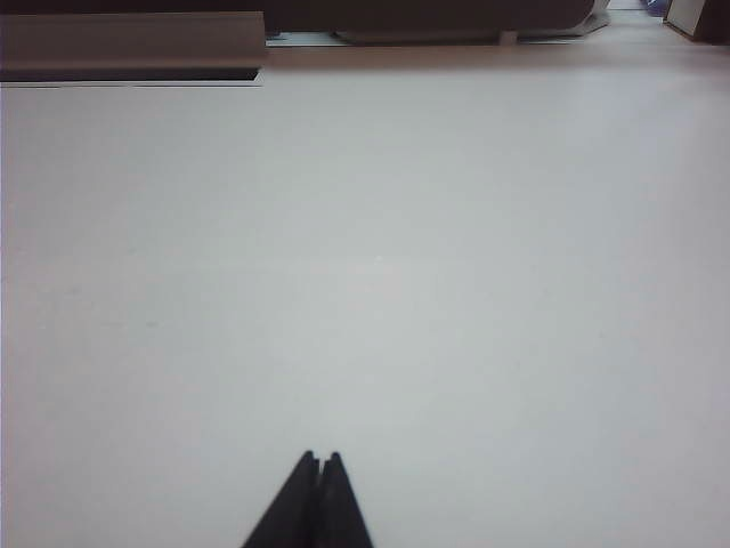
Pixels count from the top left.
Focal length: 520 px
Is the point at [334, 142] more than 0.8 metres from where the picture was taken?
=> No
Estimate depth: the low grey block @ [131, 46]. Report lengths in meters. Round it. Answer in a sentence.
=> I'd say 0.67 metres.
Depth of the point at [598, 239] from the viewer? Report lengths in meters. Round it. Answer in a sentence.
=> The camera is 0.35 metres from the point at [598, 239].
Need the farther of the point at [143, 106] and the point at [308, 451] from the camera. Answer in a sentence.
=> My answer is the point at [143, 106].
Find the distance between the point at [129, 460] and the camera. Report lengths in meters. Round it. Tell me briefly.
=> Roughly 0.22 metres.
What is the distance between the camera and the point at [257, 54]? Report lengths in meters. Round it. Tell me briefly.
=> Depth: 0.68 metres.
